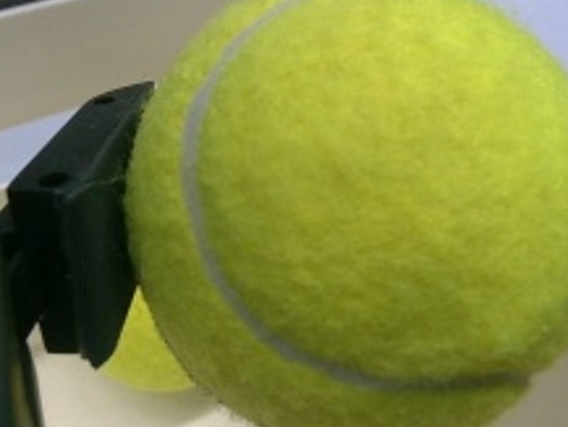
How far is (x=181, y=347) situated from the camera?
0.06 metres

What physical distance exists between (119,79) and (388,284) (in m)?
0.14

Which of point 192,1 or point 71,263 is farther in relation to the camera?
point 192,1

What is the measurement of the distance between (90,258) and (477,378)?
0.161ft

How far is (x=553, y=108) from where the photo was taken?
0.183 feet

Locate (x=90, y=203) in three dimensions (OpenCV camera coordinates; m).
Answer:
(-0.024, -0.001, 0.073)

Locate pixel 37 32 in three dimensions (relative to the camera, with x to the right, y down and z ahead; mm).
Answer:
(-65, -48, 151)

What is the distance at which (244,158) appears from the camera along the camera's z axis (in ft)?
0.17

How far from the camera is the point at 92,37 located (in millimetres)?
157

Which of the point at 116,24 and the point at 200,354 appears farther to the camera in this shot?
the point at 116,24

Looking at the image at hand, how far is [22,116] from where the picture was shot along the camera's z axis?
16.7cm

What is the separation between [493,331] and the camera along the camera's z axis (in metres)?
0.05

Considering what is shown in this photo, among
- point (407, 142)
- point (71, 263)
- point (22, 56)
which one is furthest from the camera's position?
point (22, 56)

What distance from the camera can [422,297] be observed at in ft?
0.17

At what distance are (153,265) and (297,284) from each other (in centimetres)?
2.0

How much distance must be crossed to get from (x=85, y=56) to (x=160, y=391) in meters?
0.13

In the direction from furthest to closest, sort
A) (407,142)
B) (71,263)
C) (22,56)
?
1. (22,56)
2. (71,263)
3. (407,142)

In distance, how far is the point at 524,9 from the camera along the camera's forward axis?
14.03 inches

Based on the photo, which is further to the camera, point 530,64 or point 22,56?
point 22,56

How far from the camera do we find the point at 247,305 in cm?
5.4

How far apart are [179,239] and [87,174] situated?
25 millimetres

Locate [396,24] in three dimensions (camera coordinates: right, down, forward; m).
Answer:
(0.011, -0.018, 0.053)
